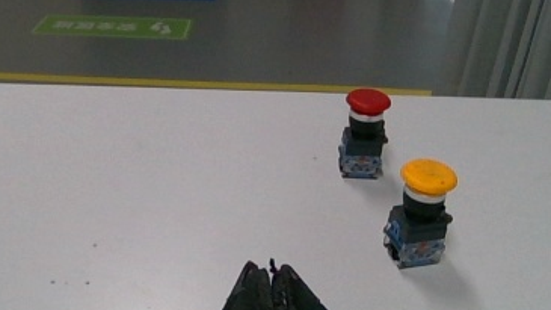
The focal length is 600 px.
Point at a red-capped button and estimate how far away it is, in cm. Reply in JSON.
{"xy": [366, 102], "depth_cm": 51.1}
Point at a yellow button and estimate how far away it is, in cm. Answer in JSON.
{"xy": [434, 177], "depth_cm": 40.8}
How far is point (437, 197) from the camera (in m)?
0.406
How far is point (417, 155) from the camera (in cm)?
57.5
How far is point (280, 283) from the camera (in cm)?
9.3
